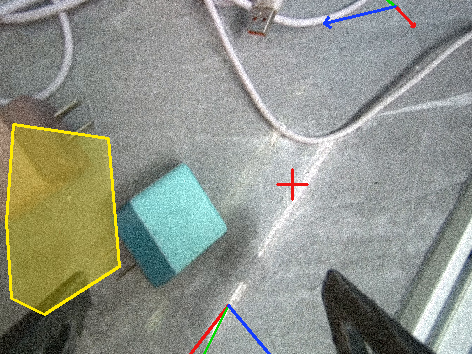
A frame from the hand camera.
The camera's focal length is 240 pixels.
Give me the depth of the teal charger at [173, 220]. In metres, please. 0.117m.
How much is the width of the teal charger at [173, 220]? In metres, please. 0.044m.
